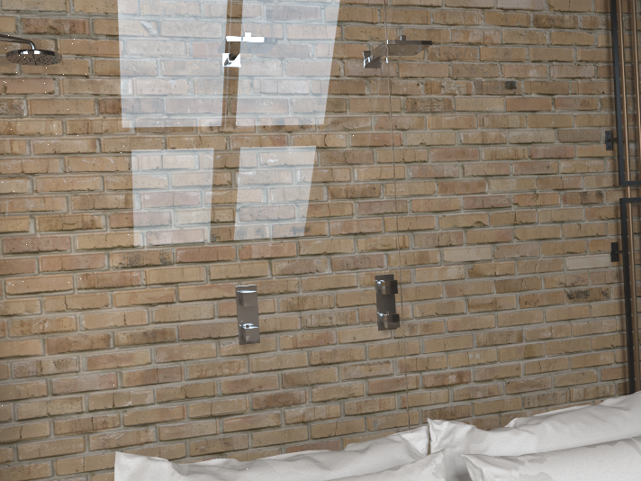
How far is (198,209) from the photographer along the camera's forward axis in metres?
2.30

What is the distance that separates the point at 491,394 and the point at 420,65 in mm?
1068

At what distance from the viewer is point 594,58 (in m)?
2.66

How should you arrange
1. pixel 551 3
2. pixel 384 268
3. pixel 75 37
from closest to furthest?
pixel 75 37, pixel 384 268, pixel 551 3

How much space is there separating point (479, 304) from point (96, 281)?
1.17m

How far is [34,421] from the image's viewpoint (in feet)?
7.13

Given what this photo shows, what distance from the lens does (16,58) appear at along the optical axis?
2.17 meters

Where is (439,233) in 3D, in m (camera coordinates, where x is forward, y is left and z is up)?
(2.50, -0.38, 0.02)

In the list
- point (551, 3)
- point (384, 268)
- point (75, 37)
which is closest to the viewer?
point (75, 37)

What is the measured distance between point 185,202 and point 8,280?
1.68 ft

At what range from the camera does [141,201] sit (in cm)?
225

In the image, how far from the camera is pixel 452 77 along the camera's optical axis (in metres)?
2.52

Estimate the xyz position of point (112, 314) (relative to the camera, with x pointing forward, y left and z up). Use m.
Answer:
(2.23, 0.57, -0.21)

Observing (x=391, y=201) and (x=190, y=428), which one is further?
(x=391, y=201)

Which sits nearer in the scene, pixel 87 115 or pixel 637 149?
pixel 87 115

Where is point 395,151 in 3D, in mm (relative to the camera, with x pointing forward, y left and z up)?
(2460, -232, 273)

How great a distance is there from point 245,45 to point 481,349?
1188 mm

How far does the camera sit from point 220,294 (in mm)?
2311

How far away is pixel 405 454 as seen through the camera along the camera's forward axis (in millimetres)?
2186

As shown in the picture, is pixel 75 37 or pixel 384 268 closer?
pixel 75 37

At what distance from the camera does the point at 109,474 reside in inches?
87.5

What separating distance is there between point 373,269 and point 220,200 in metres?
0.51

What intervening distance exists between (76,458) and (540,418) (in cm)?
131
